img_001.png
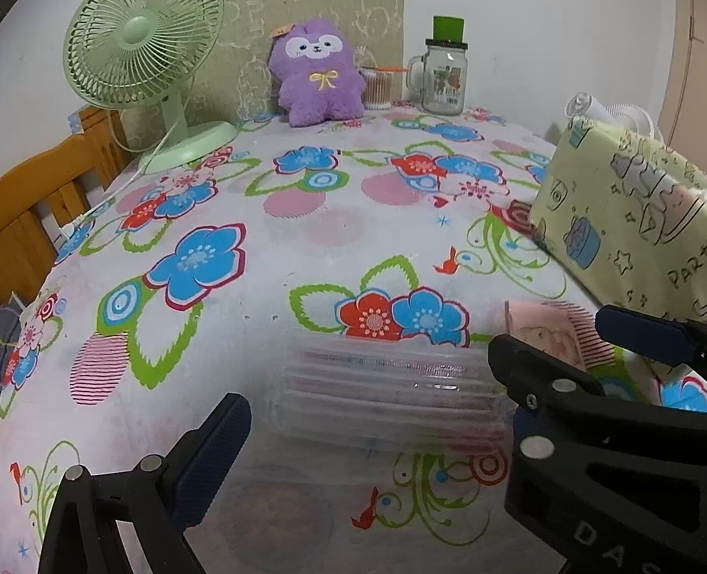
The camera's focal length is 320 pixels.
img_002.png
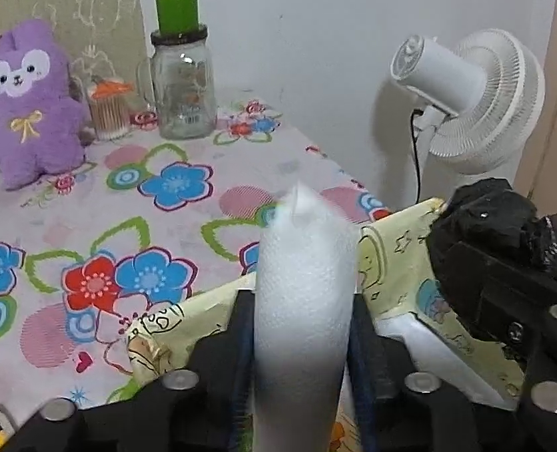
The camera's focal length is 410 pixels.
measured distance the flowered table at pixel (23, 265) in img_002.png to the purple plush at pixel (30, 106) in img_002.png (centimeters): 21
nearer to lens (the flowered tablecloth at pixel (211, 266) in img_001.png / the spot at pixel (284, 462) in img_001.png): spot at pixel (284, 462) in img_001.png
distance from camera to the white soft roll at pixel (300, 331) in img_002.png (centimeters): 9
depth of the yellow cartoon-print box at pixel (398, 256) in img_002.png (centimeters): 24
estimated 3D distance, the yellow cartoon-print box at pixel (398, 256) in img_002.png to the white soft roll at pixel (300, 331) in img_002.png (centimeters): 17
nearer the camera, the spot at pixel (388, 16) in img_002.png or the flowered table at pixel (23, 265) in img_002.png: flowered table at pixel (23, 265) in img_002.png
